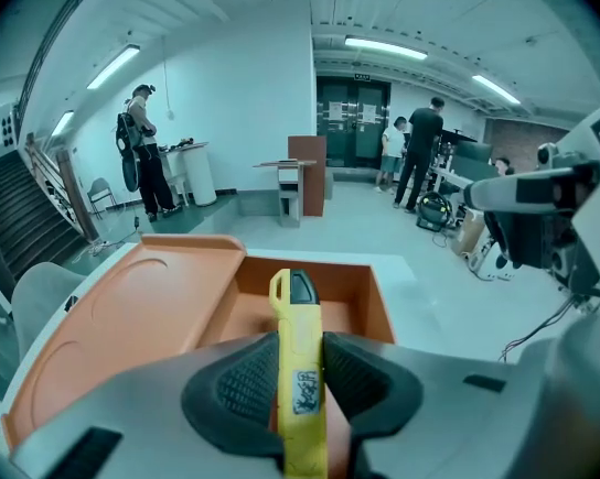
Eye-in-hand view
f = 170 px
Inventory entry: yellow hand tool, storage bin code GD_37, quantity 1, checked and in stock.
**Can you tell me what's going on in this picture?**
A robot gripper holds a yellow tool with a dark end near an open orange-brown box on a white table, while several people stand or sit around the room behind it.

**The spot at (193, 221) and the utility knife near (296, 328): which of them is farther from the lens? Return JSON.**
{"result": "spot at (193, 221)"}

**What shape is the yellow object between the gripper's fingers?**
It is long and narrow, like a slim bar.

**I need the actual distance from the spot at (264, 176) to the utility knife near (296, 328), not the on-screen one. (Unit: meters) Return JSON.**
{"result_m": 2.36}

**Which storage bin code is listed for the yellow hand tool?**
The storage bin code listed is GD_37.

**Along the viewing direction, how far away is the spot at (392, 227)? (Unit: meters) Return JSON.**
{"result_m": 2.05}

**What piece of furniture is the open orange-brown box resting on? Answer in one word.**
Table

